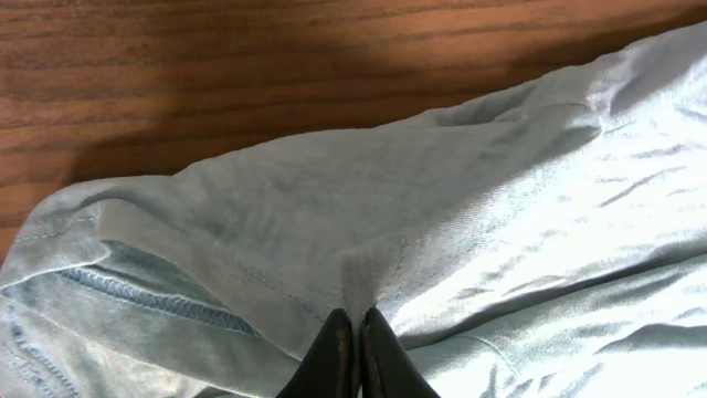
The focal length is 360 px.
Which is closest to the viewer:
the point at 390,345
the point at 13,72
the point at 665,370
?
the point at 390,345

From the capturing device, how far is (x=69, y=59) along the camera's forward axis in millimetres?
140

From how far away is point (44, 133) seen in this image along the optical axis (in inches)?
5.58

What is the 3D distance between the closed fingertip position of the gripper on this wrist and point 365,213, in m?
0.080

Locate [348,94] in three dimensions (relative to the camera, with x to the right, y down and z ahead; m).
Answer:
(-0.004, -0.049, 0.168)

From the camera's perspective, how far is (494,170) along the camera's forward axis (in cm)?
17.1

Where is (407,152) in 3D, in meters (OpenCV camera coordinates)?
(0.024, -0.023, 0.171)

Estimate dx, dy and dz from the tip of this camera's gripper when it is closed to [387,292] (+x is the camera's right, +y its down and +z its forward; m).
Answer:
(0.016, 0.011, 0.076)

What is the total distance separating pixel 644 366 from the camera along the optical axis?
0.753ft

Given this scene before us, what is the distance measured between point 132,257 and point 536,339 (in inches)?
8.17

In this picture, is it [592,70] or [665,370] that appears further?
[665,370]

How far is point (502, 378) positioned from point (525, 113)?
143 millimetres

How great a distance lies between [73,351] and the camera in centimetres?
15.0

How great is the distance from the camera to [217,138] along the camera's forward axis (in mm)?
157

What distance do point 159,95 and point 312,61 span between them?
0.218ft

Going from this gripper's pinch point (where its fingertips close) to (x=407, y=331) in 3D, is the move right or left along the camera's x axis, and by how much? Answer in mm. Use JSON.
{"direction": "right", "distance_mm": 27}

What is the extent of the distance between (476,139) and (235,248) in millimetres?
125

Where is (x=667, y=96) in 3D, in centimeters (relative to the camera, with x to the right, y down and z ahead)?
(17.2, -5.7, 19.5)

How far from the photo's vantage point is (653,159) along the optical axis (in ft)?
0.684

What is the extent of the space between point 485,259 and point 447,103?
83 millimetres

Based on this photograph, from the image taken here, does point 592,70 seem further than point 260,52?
Yes

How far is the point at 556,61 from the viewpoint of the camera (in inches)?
7.51

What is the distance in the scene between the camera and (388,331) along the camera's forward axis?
7.8 cm

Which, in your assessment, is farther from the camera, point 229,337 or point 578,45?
point 578,45

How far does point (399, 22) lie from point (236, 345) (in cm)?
16.8

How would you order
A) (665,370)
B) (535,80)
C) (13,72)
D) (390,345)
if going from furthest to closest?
(665,370), (535,80), (13,72), (390,345)

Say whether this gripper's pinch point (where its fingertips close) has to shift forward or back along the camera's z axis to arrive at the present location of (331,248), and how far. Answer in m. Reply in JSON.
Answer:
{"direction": "forward", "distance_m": 0.073}
